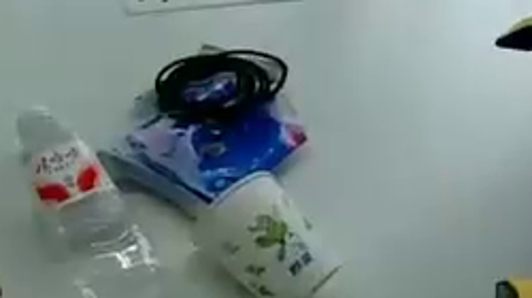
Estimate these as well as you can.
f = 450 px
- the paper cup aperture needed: 6.0 cm
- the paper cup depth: 26.4 cm
